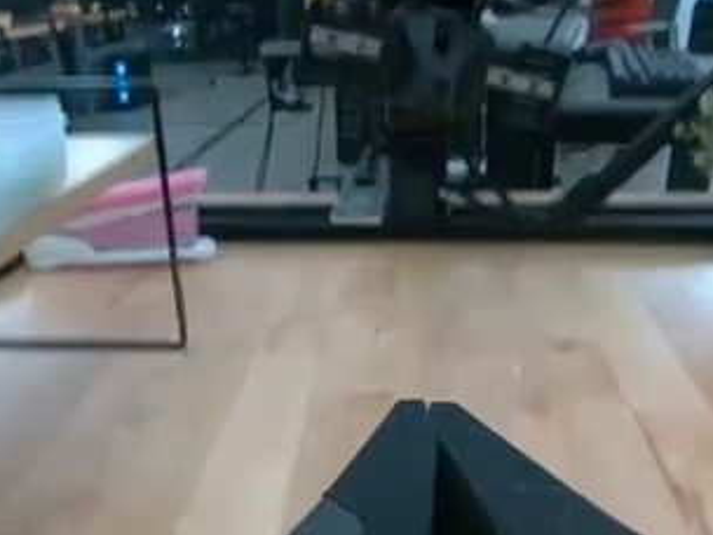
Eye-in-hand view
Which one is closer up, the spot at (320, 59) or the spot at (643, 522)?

The spot at (643, 522).

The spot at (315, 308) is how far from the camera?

582 millimeters.

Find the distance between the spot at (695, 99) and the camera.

648 millimeters.

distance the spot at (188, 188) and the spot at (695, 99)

439 millimeters.

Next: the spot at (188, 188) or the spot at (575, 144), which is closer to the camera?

The spot at (188, 188).

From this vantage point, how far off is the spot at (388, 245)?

713 millimeters.

